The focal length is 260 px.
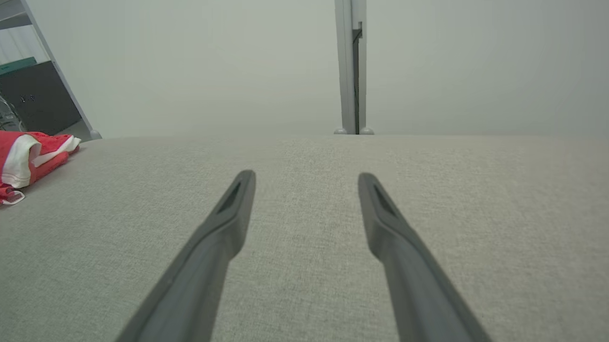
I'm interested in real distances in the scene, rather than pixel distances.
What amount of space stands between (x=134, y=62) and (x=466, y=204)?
0.942 m

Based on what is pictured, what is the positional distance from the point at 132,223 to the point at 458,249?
32.0 centimetres

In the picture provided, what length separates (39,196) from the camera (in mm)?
373

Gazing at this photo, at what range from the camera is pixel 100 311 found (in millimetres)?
207

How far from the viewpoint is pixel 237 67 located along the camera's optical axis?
71.1 centimetres

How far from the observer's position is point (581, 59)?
0.491m

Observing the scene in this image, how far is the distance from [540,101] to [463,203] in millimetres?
517

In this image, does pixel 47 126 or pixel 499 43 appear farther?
pixel 47 126

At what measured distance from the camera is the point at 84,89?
2.982 ft

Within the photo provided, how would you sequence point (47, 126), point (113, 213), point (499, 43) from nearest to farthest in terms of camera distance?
point (113, 213), point (499, 43), point (47, 126)

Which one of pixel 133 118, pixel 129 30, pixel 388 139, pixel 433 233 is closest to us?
pixel 433 233

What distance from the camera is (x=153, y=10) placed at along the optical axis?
0.685 metres

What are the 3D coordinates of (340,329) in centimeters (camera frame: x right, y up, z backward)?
(2.3, -10.4, -17.2)

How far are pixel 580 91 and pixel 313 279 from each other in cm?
71.3

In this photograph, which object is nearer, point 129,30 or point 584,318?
point 584,318

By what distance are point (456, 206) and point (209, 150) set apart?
1.159 feet

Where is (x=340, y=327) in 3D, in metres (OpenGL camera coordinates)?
(0.024, -0.103, -0.173)

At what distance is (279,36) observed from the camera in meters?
0.636

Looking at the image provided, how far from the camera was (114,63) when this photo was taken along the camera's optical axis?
81.3 cm

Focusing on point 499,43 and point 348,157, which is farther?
point 499,43

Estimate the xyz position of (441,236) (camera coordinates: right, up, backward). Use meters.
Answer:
(0.116, -0.056, -0.221)

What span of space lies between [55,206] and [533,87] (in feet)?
2.902

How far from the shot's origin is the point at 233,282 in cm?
21.1
